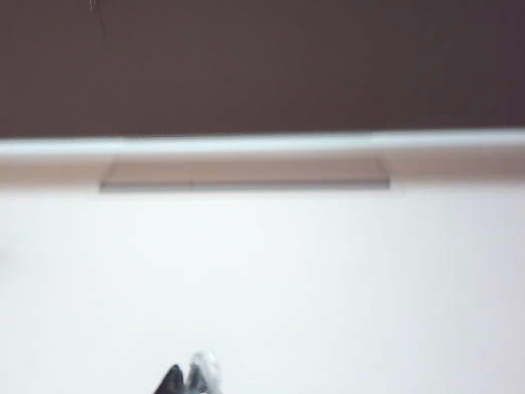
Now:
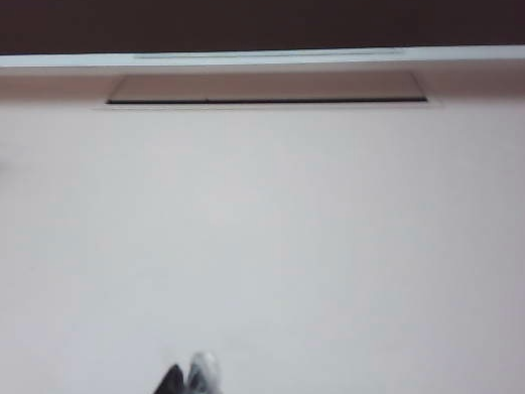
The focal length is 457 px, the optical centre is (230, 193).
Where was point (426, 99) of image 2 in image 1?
[391, 182]
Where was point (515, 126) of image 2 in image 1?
[470, 210]
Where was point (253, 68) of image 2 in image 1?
[234, 152]
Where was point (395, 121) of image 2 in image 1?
[363, 206]
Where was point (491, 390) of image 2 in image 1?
out of view
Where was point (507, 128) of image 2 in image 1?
[462, 212]
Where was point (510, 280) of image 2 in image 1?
[464, 364]
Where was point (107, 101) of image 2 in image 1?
[99, 187]
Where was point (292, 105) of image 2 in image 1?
[270, 190]
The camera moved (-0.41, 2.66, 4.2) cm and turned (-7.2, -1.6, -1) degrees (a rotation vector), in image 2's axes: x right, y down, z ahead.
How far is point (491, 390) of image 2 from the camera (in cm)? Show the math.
In image 1: out of view, so can't triangulate
Estimated depth ≈ 22.8 cm
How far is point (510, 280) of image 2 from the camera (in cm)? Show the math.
In image 1: (464, 364)
Lens distortion: small
With the camera's turn undone = (464, 364) rotated by (7.2, 1.6, 1) degrees = (468, 307)
Shift in x = 468 - 510 = -42 px
Pixels from centre = 468 - 230 = 238 px
Depth = (focal length * move right - pixels from centre * move ahead) / shift = (457 * (-0.41) - 238 * 4.2) / (-42) = (-187.37 - 999.6) / (-42) = -1186.97 / (-42) = 28.3 cm
